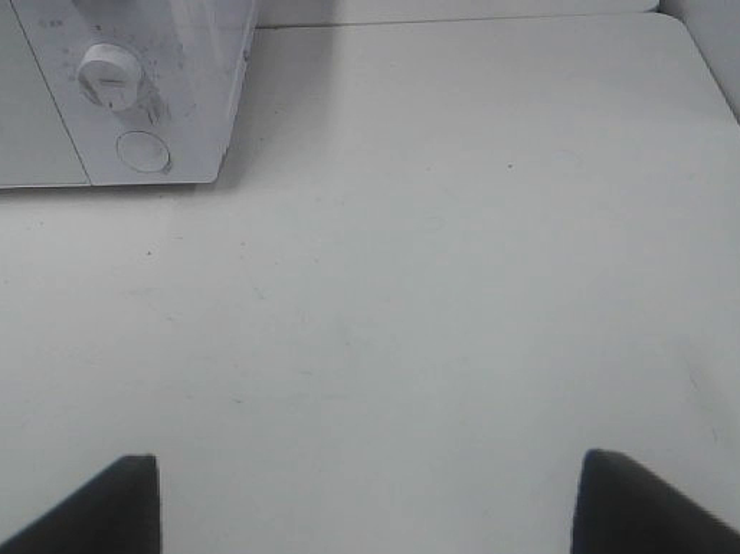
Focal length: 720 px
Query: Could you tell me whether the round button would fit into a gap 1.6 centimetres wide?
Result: no
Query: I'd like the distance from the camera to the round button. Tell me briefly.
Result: Roughly 50.1 centimetres from the viewpoint.
